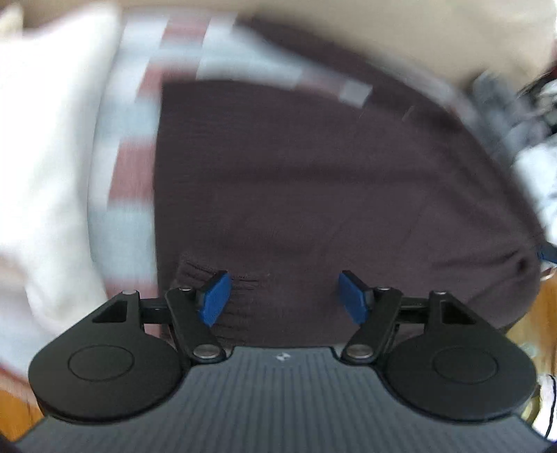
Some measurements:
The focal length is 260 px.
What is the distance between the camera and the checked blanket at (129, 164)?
Somewhere near 19.1 centimetres.

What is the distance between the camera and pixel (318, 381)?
Somewhere near 5.2 centimetres.

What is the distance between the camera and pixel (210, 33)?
Somewhere near 31.3 centimetres.

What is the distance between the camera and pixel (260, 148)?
Somewhere near 22.8 centimetres.

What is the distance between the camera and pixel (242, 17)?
Somewhere near 36.0 centimetres.

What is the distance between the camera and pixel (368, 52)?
Somewhere near 44.7 centimetres.

